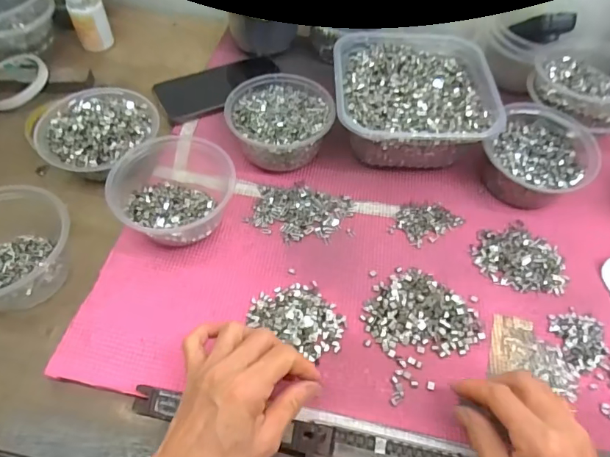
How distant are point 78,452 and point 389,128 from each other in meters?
0.394

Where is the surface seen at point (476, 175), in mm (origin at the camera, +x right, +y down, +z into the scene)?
(191, -59, 505)

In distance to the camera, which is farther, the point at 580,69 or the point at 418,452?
the point at 580,69

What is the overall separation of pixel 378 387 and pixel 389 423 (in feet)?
0.093

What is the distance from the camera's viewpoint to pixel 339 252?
1.481 ft

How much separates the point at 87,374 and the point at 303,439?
0.183 meters

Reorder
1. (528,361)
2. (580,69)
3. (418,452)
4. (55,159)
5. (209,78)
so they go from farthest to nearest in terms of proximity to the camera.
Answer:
(209,78)
(580,69)
(55,159)
(528,361)
(418,452)

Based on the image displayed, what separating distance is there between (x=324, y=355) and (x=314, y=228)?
131 mm

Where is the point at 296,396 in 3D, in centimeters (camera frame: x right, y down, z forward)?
(-0.6, 12.3, 33.4)

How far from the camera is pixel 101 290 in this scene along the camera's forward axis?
1.357 feet

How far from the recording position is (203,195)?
1.566 ft

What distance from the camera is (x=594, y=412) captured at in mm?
370

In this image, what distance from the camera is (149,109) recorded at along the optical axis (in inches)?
19.78

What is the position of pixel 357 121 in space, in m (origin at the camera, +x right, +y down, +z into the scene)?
(0.055, -0.111, 0.472)

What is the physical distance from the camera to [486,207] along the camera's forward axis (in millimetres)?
491

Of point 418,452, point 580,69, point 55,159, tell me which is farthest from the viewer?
point 580,69

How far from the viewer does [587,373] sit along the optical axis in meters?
0.386

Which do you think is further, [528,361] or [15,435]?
[528,361]

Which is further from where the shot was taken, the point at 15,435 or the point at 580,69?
the point at 580,69

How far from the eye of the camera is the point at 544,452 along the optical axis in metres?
0.275

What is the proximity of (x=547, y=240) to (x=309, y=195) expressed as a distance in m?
0.250

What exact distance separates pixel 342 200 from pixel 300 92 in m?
0.134

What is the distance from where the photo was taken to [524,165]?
478mm
